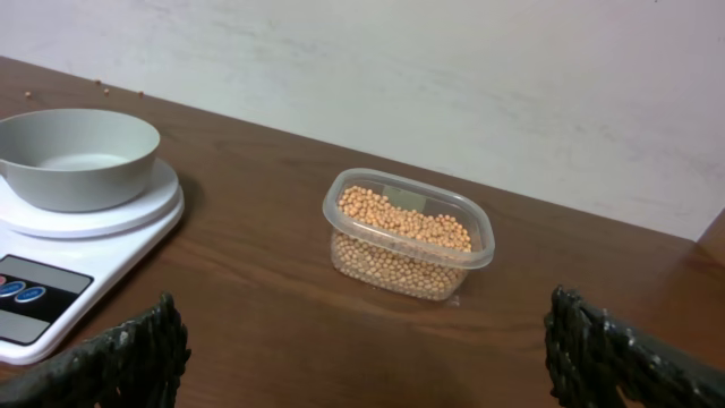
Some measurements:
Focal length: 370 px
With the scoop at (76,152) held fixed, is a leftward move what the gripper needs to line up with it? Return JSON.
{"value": true}

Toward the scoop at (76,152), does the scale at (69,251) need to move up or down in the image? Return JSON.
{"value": "up"}

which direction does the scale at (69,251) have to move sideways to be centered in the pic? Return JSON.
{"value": "right"}

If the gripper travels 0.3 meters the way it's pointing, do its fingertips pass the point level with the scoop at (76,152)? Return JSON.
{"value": true}

